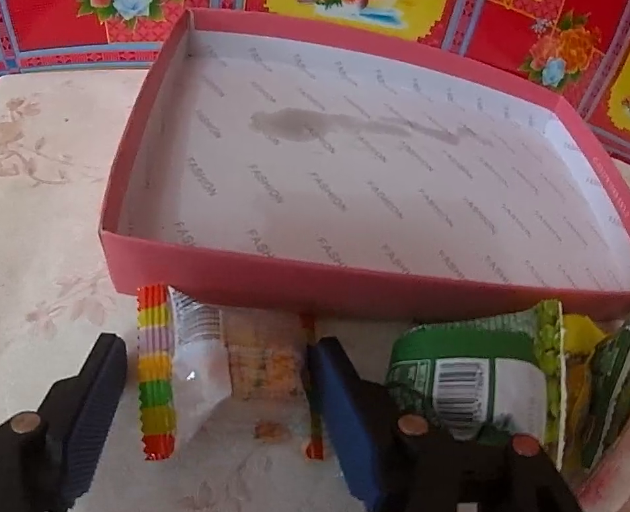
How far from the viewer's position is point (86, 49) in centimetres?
19.9

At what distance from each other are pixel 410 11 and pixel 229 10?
11.0cm

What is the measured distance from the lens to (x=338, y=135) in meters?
0.202

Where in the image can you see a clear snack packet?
(220, 364)

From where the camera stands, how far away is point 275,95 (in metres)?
0.211

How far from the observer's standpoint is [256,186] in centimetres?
17.0

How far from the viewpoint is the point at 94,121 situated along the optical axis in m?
0.176

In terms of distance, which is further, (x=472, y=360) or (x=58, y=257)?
(x=58, y=257)

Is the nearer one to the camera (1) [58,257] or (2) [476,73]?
(1) [58,257]

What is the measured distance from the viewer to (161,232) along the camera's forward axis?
0.144 m

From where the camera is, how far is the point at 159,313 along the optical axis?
105mm

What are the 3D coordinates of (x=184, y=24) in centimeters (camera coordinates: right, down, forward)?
(-6.5, -12.7, 18.6)

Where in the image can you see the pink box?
(365, 295)

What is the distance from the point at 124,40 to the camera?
0.658 ft

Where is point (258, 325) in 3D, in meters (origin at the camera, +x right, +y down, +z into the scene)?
(-0.015, 0.019, 0.110)

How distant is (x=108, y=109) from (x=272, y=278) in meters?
0.149

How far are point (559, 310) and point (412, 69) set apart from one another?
187 mm

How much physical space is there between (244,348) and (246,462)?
0.038 meters

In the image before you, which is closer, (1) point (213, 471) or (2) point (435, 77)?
(1) point (213, 471)
